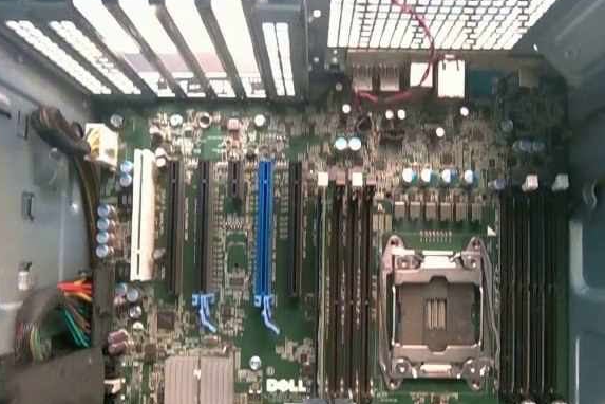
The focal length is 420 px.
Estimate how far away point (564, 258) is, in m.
0.28
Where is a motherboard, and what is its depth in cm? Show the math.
Pixel: (342, 246)
Edge pixels: (119, 282), (565, 279)
Apparent span = √((565 - 119)² + (282 - 279)²) = 446 px
Actual span ≈ 30.4 cm
Distance from the camera = focal length × actual span / apparent span = 420 × 30.4 / 446 = 28.6 cm
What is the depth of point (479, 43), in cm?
24.5
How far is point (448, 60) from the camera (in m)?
0.26
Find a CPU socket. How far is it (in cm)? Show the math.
Pixel: (433, 330)
Edge pixels: (436, 251), (436, 378)
Apparent span = 378 - 251 = 127 px
Actual span ≈ 8.4 cm
Distance from the camera = focal length × actual span / apparent span = 420 × 8.4 / 127 = 27.8 cm
